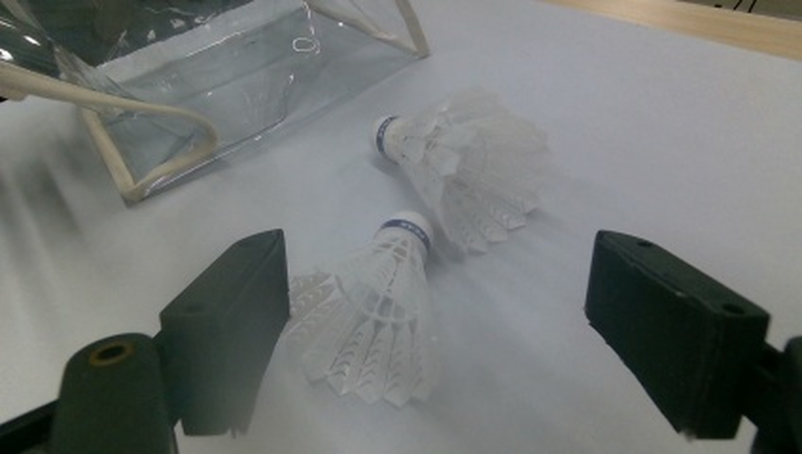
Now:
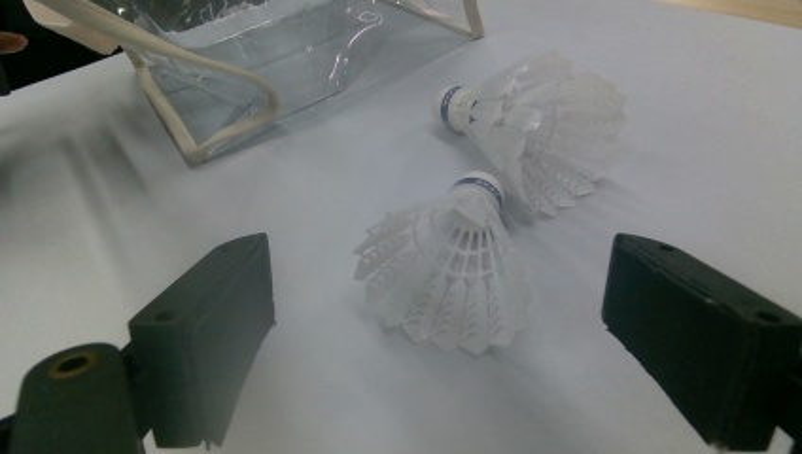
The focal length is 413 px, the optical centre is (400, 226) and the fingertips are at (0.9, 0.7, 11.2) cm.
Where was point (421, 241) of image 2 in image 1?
[347, 288]
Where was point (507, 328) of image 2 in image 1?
[427, 380]
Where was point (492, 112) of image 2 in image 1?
[417, 151]
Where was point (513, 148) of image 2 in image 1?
[436, 189]
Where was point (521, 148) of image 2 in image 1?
[441, 191]
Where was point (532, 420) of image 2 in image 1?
out of view
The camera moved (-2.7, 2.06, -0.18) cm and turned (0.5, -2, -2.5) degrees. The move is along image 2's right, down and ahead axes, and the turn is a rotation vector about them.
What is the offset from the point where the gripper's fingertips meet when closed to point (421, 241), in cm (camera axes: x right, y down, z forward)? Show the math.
In image 1: (347, 288)
Lens distortion: small
Without the rotation = (347, 288) rotated by (-0.5, 2, 2.5) degrees = (359, 289)
Shift in x = 359 - 421 = -62 px
Pixels from centre = 359 - 400 = -41 px
Depth = (focal length × move right - pixels from centre × move ahead) / shift = (413 × (-2.7) - (-41) × (-0.18)) / (-62) = (-1115.1 - 7.38) / (-62) = -1122.48 / (-62) = 18.1 cm
Right of the camera = (x - centre x) × depth / focal length = (421 - 400) × 18.1 / 413 = 0.9 cm
Down from the camera = (y - centre y) × depth / focal length = (241 - 226) × 18.1 / 413 = 0.7 cm
From the fingertips = (right, down, depth) - fingertips = (0.9, 0.7, 18.1) - (0.9, 0.7, 11.2) = (0.0, 0.0, 6.9) cm
Would the fingertips close on that exact spot? no
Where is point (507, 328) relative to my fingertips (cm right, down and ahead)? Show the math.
In image 1: (427, 380)
Lens distortion: small
Without the rotation = (427, 380) rotated by (-0.5, 2, 2.5) degrees = (435, 386)
Shift in x = 435 - 507 = -72 px
Pixels from centre = 435 - 400 = 35 px
Depth = (focal length × move right - pixels from centre × move ahead) / shift = (413 × (-2.7) - 35 × (-0.18)) / (-72) = (-1115.1 - (-6.3)) / (-72) = -1108.8 / (-72) = 15.4 cm
Right of the camera = (x - centre x) × depth / focal length = (507 - 400) × 15.4 / 413 = 4.0 cm
Down from the camera = (y - centre y) × depth / focal length = (328 - 226) × 15.4 / 413 = 3.8 cm
From the fingertips = (right, down, depth) - fingertips = (4.0, 3.8, 15.4) - (0.9, 0.7, 11.2) = (3.1, 3.1, 4.2) cm
Would the fingertips close on that exact spot? no
